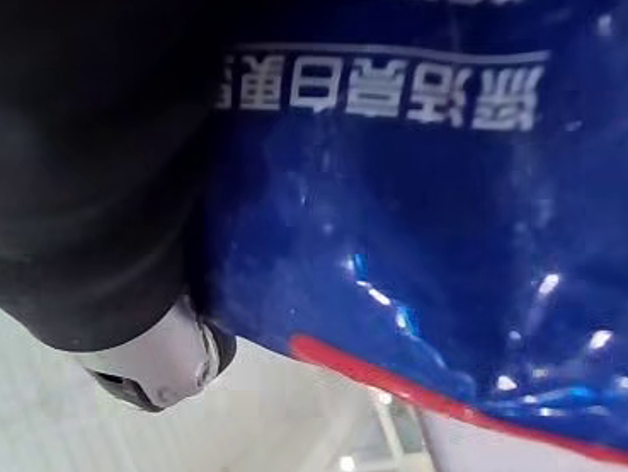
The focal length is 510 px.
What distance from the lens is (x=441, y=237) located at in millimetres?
60

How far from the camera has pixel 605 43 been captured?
0.055 meters

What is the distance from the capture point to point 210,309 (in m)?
0.080

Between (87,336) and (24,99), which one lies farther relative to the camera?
(87,336)

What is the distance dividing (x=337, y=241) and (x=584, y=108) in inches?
1.09

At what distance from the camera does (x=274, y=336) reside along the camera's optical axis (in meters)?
0.075

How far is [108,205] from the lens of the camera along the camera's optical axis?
0.197 ft

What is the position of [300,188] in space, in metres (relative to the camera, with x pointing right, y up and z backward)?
(-0.002, 0.006, -0.067)

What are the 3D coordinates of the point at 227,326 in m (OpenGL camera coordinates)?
(-0.014, -0.015, -0.081)

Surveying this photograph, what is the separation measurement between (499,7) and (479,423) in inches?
1.73

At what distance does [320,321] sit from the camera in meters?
0.069

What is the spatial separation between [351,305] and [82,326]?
0.126ft

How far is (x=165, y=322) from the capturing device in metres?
0.077

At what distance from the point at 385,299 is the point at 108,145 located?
0.122 ft

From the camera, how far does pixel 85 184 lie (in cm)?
5.6

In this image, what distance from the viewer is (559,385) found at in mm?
55

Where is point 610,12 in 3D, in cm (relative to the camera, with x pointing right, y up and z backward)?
(2.7, 2.1, -5.5)

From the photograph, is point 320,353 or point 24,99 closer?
point 24,99

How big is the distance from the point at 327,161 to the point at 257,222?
13mm

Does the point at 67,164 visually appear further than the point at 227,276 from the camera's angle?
No
